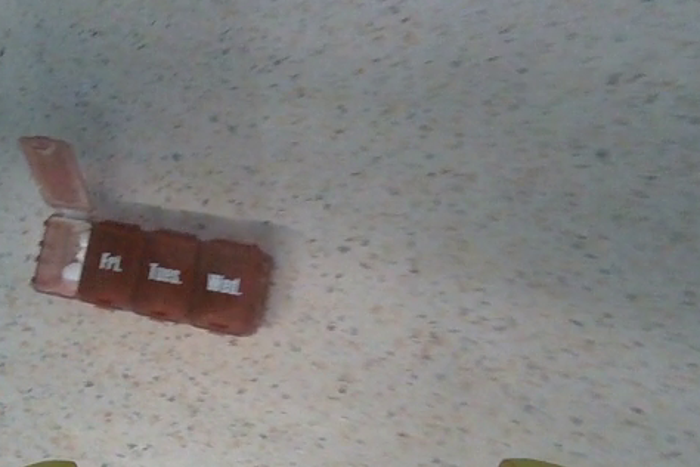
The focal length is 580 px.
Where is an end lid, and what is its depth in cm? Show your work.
Pixel: (55, 173)
Edges: (41, 136), (74, 214)
Size in pixels = √((74 - 41)² + (214 - 136)²) = 85 px
Physical size ≈ 3.9 cm
Distance = focal length × physical size / size in pixels = 580 × 3.9 / 85 = 26.6 cm
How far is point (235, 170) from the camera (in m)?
0.276
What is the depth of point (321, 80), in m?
0.270
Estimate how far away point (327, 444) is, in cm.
24.5
